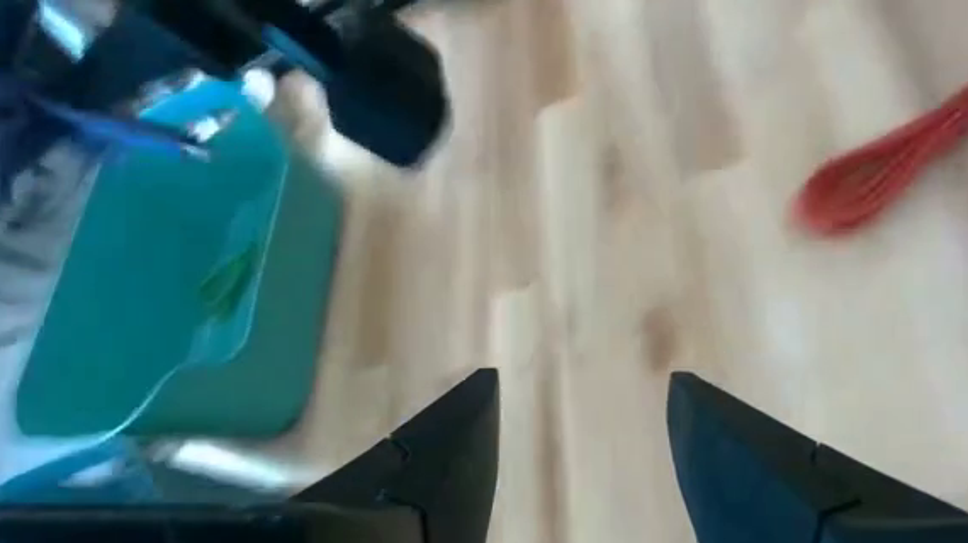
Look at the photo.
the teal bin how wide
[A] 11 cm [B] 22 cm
[B]
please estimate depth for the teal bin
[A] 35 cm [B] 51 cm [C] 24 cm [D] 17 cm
[B]
